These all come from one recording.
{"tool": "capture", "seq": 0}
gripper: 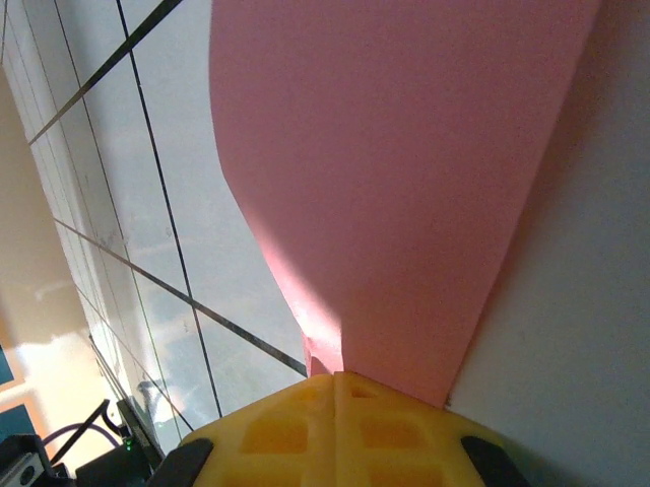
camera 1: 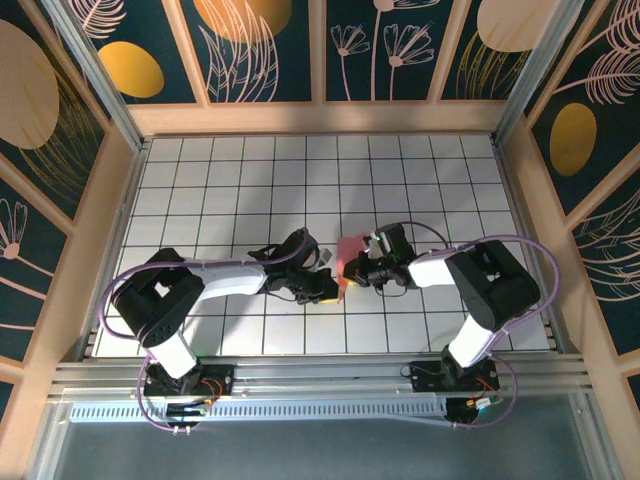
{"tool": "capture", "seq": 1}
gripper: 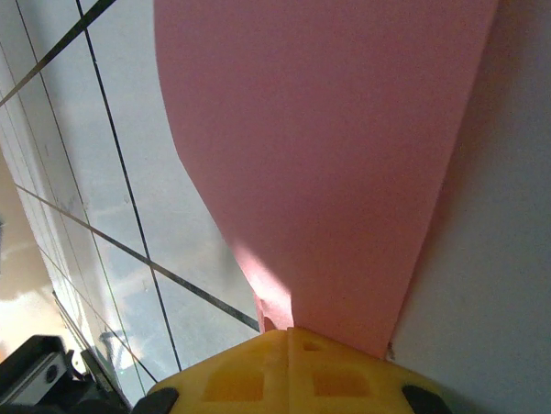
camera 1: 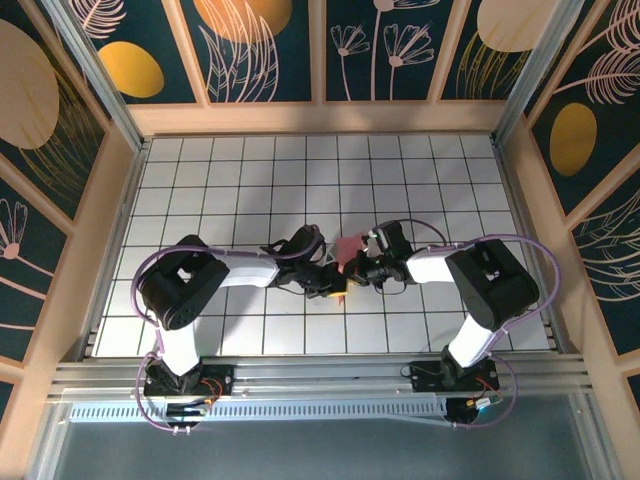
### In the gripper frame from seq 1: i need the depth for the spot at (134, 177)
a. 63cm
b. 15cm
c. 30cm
b. 15cm

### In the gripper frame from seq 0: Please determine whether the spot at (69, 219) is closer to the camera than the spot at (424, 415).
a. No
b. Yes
a. No

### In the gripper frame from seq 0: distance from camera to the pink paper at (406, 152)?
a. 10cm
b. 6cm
b. 6cm

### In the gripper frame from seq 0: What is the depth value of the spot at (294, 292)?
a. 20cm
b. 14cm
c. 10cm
c. 10cm

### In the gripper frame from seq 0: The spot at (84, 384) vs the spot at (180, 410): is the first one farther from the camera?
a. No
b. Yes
b. Yes

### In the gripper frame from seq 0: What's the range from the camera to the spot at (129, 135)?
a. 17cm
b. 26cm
a. 17cm

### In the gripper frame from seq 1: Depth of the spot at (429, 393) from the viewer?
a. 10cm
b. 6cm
b. 6cm

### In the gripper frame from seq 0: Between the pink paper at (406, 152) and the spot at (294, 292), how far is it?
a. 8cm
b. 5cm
b. 5cm

